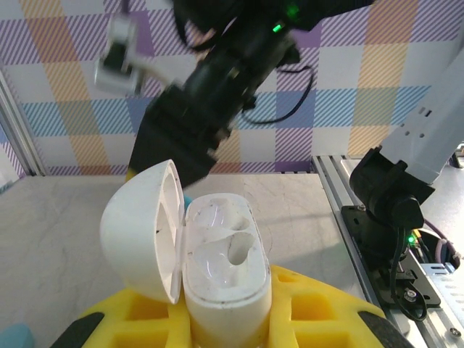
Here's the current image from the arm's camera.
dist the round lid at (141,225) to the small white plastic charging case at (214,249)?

2.0 cm

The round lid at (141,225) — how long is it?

3.0 cm

